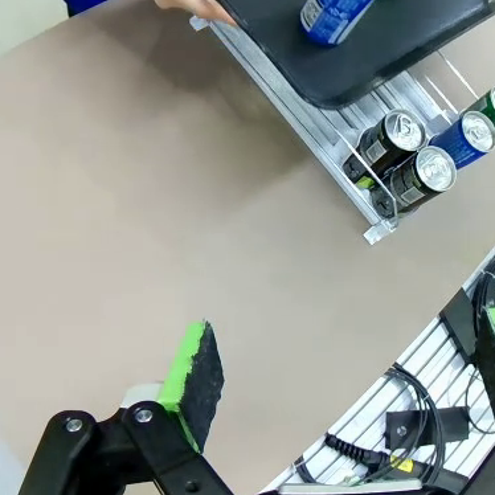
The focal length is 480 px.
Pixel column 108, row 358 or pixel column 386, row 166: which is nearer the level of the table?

Pixel column 108, row 358

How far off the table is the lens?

Approx. 51.6 cm

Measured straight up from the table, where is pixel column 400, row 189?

Approx. 8.2 cm

